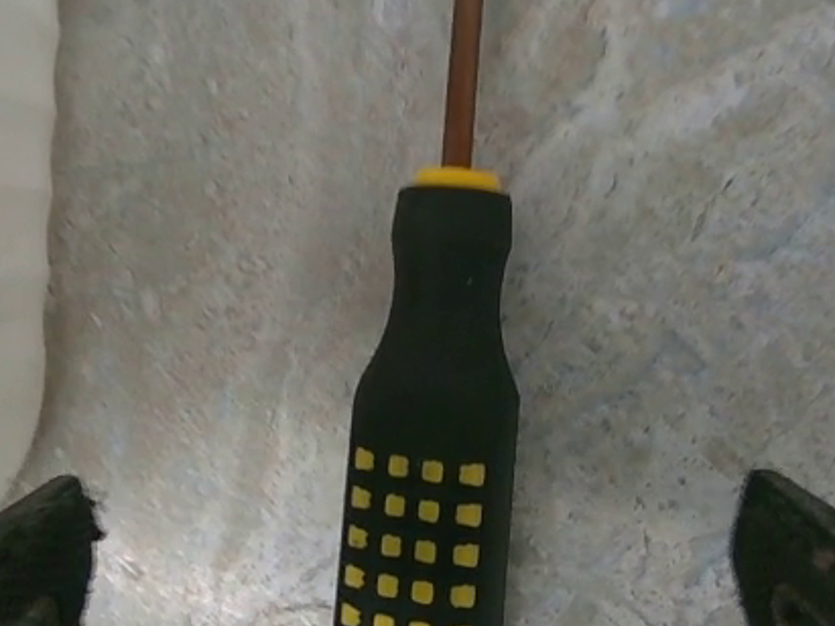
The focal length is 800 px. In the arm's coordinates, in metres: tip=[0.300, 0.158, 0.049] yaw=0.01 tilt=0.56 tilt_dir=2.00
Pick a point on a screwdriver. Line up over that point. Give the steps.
Screwdriver: at (431, 411)
Going straight down, the gripper lands at: (443, 481)
Error right in the picture ≈ -0.003 m
Error up in the picture ≈ 0.009 m
Picture right, in the arm's axes = (cos(yaw), sin(yaw)) = (cos(0.01), sin(0.01)) = (1.000, 0.010)
Picture up, in the arm's axes = (-sin(yaw), cos(yaw)) = (-0.010, 1.000)
Move = error right × picture right + error up × picture up = -0.003 × (1.000, 0.010) + 0.009 × (-0.010, 1.000) = (-0.003, 0.009) m
Target = tip + move = (0.300, 0.158) + (-0.003, 0.009) = (0.297, 0.167) m
Distance to move = √((-0.003)² + 0.009²) = 0.009 m
Lined up already (within 0.02 m)? 0.009 < 0.02, so yes
